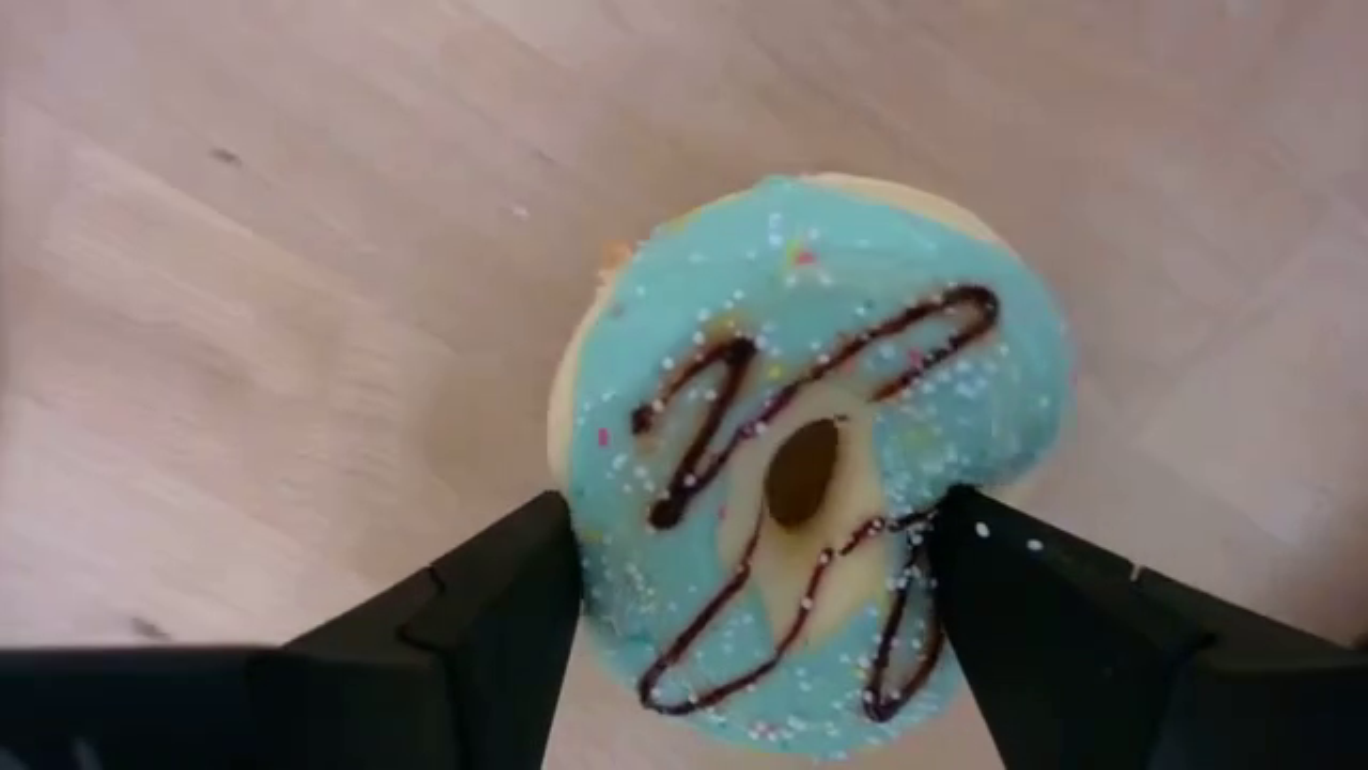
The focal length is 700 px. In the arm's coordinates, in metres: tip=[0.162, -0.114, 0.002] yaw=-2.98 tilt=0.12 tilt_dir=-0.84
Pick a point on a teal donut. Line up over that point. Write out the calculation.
Teal donut: pixel (813, 448)
Spot straight below the gripper: (756, 507)
Offset right in the image ≈ 0.008 m
Offset up in the image ≈ 0.015 m
Image right, in the arm's axes = (cos(yaw), sin(yaw)) = (cos(-2.98), sin(-2.98)) = (-0.987, -0.161)
Image up, in the arm's axes = (-sin(yaw), cos(yaw)) = (0.161, -0.987)
Move = offset right × image right + offset up × image up = 0.008 × (-0.987, -0.161) + 0.015 × (0.161, -0.987) = (-0.005, -0.016) m
Goal = tip + move = (0.162, -0.114) + (-0.005, -0.016) = (0.157, -0.130) m
Length of the move = √((-0.005)² + (-0.016)²) = 0.017 m
Lined up to begin with (within 0.02 m)? 0.017 < 0.02, so yes
